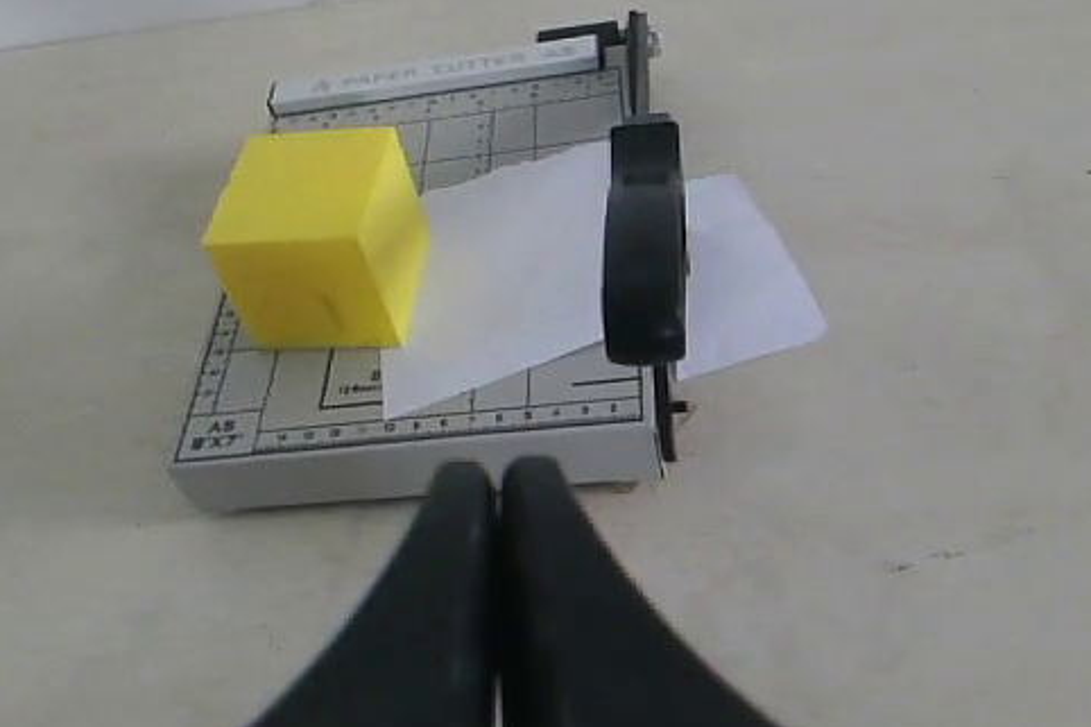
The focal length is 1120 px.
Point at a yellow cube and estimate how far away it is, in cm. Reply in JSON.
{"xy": [318, 236], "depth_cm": 39.0}
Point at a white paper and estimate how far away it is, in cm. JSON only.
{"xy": [510, 300], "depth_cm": 43.2}
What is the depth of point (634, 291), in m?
0.241
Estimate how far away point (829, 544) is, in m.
0.375
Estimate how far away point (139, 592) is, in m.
0.419
